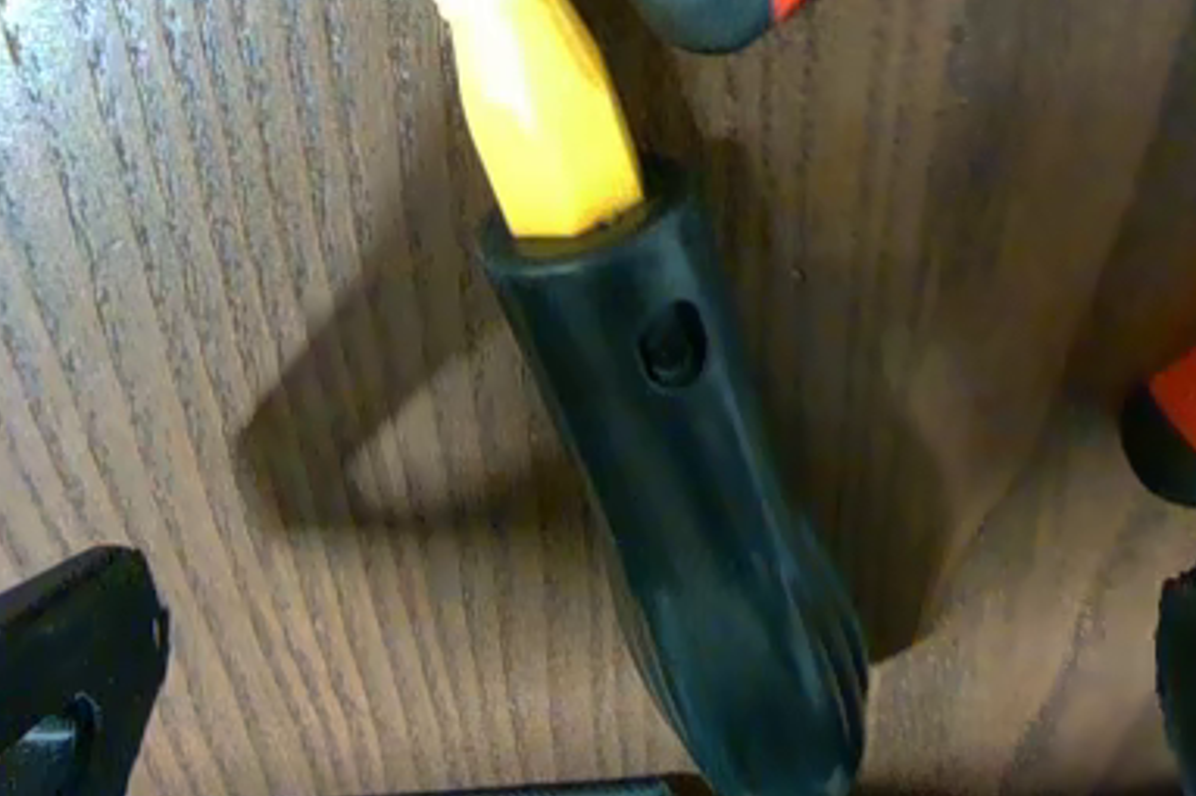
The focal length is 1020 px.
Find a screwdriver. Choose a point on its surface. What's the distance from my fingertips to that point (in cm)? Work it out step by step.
Where the fingertips would meet: pixel (654, 614), depth ~ 9.5 cm
Screwdriver: pixel (598, 251), depth ~ 7.5 cm
Ahead = object depth - fingertip depth = 7.5 - 9.5 = -2.0 cm
Right of the fingertips ~ -0.4 cm
Down from the fingertips ~ -3.4 cm
Distance = sqrt(ahead**2 + right**2 + down**2) = sqrt((-2.0)**2 + (-0.4)**2 + (-3.4)**2) = 4.0 cm
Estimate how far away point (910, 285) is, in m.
0.10
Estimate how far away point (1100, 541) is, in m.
0.12
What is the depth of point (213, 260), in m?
0.09
